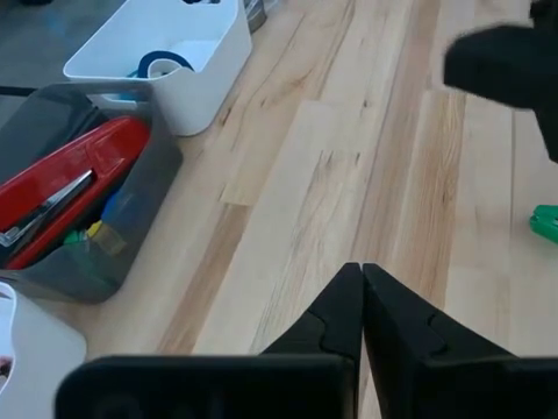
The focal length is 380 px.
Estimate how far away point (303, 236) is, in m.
0.323
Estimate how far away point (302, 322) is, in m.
0.070
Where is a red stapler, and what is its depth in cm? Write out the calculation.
Pixel: (19, 220)
Edges: (40, 159), (79, 218)
Apparent size = √((79 − 40)² + (218 − 159)²) = 71 px
Actual size ≈ 5.8 cm
Depth = focal length × actual size / apparent size = 380 × 5.8 / 71 = 31.0 cm
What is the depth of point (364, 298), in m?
0.084
